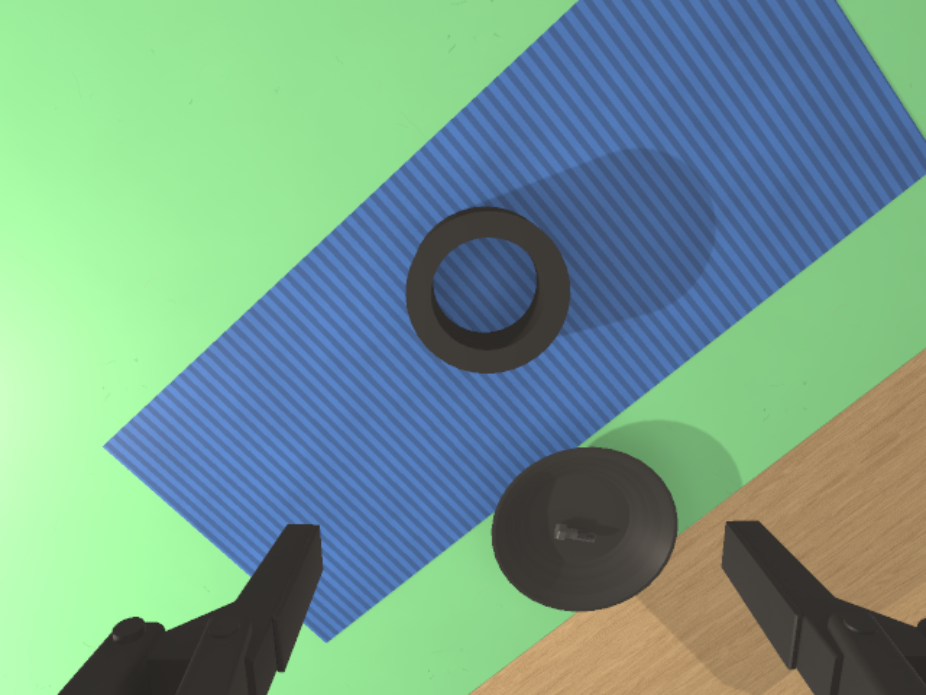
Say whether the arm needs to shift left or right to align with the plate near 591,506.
Right
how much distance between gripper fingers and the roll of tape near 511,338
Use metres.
0.317 m
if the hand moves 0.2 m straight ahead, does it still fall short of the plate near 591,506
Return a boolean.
True
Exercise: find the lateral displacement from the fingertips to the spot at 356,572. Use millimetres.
Left 106 mm
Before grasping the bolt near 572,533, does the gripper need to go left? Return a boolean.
False
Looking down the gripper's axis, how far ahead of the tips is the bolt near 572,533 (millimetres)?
339 mm
